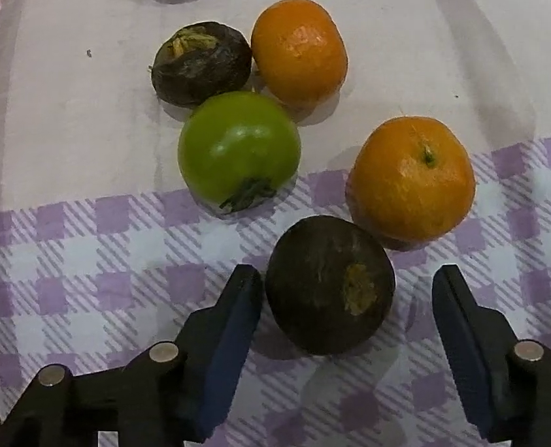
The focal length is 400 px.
distance camera the point at 549,190
I need it in centimetres. Leave out the unit.
13.1

How far away does the point at 305,369 sit from the point where this was shot (centimetres)? Leave out the unit.
12.5

How far is the point at 420,222 from where the picture was taken (centimetres)? Leave out the unit.
11.2

From where this photo was taken, how far away is the point at 323,157 (centimetres)? Leave out the unit.
14.0

Does the gap between the lens and the point at 382,115 exceed 7 centimetres? True or false?
True.

depth of the point at 374,125
I need it in centimetres. Leave out the unit.
14.3

